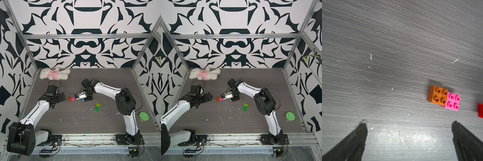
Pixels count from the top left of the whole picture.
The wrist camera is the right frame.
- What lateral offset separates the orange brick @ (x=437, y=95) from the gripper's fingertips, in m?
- Around 0.057 m to the right.
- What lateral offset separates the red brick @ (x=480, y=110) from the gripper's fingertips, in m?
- Around 0.176 m to the right.
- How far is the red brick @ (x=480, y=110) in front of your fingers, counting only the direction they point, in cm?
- Estimated 10.0 cm.
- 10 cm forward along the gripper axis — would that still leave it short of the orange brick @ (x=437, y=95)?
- no
